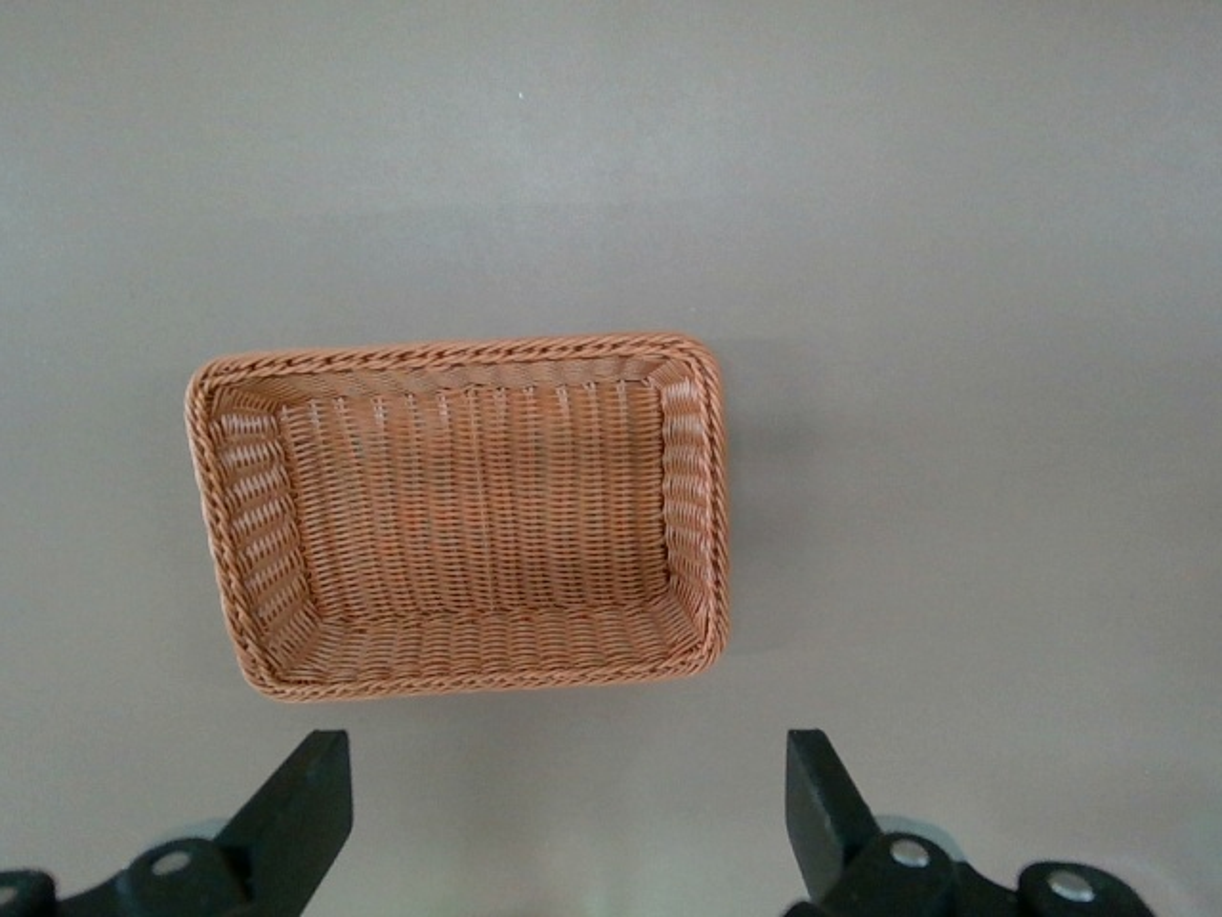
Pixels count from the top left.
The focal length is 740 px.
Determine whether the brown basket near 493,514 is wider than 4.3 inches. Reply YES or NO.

YES.

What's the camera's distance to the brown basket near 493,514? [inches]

21.7 inches or so.

